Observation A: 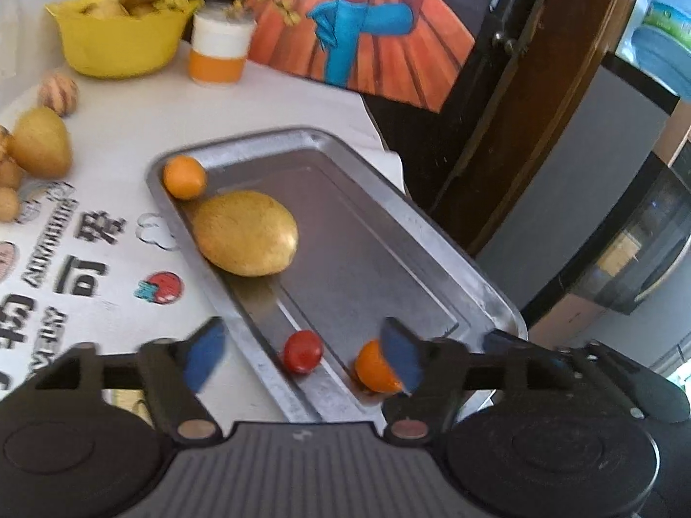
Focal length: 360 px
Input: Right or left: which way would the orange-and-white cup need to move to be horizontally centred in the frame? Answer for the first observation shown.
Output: Right.
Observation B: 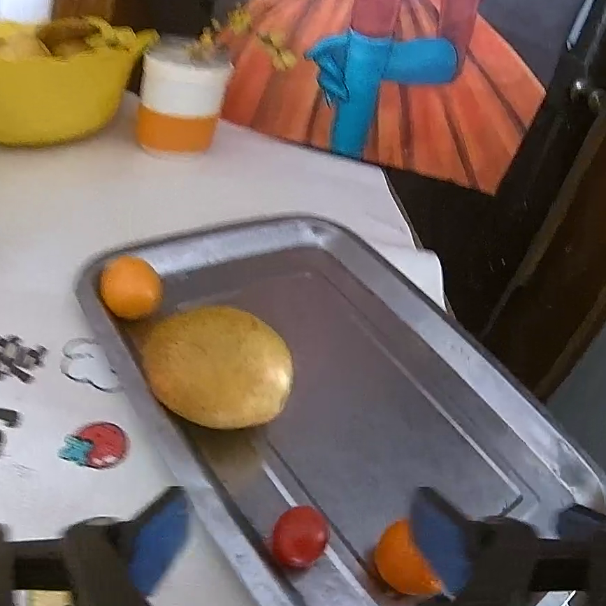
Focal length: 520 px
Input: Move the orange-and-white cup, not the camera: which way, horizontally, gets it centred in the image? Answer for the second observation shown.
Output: Right.
